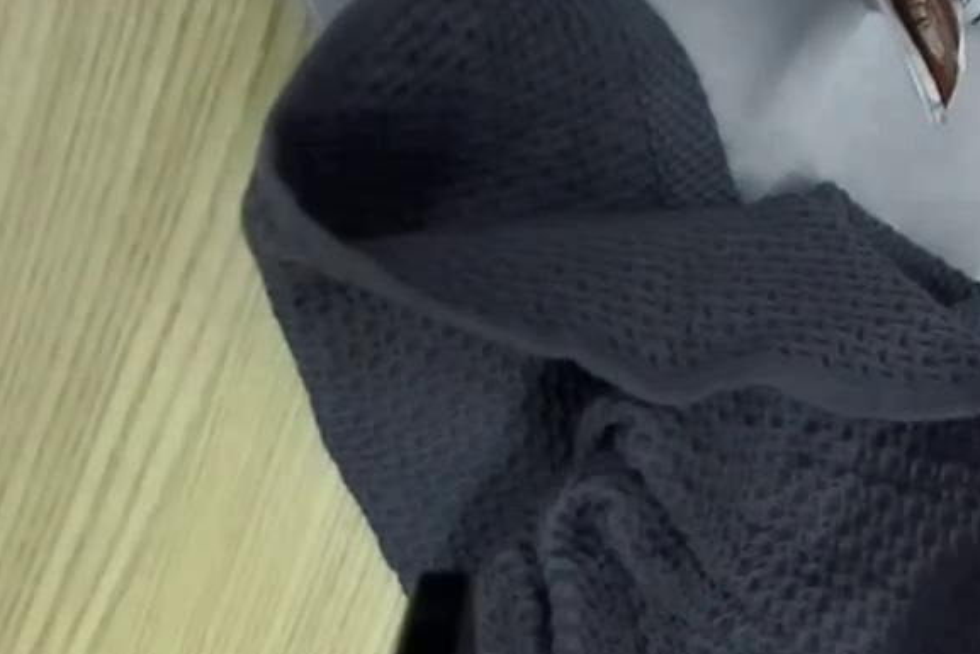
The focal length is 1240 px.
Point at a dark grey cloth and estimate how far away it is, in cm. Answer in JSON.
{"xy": [680, 415], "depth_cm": 23.9}
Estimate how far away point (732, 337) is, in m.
0.230
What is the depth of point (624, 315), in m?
0.226
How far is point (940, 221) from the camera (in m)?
0.292
